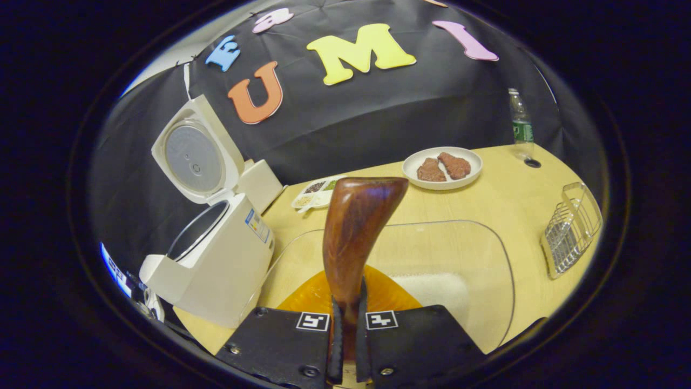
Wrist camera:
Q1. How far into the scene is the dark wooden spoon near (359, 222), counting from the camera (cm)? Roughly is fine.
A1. 7 centimetres

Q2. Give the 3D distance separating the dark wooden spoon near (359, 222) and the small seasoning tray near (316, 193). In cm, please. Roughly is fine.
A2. 45 centimetres

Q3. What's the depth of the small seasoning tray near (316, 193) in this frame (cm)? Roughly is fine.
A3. 52 centimetres

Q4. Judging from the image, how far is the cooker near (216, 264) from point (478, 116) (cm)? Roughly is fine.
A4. 84 centimetres

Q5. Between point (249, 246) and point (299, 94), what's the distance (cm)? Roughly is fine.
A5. 62 centimetres

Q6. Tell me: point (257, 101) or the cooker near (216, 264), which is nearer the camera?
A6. The cooker near (216, 264)

